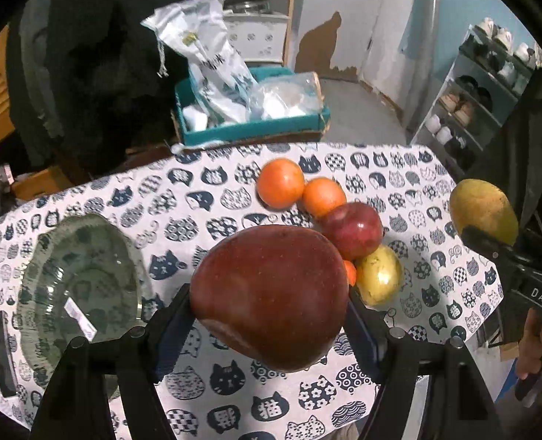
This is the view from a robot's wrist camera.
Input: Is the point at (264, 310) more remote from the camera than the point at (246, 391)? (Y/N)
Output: N
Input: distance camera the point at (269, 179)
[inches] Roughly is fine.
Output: approximately 11 inches
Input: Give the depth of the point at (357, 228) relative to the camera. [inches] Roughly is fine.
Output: approximately 9 inches
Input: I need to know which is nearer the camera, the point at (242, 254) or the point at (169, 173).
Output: the point at (242, 254)
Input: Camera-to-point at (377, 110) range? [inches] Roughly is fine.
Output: approximately 52 inches
